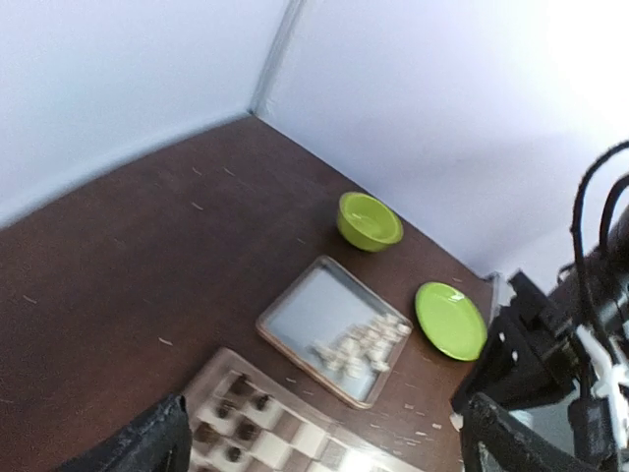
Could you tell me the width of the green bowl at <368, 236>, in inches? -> 4.5 inches
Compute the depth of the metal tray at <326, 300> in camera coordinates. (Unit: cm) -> 46.0 centimetres
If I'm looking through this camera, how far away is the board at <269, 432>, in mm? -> 294 millimetres
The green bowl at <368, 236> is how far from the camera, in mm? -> 524 millimetres
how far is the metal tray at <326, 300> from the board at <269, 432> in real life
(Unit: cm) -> 20.7 centimetres
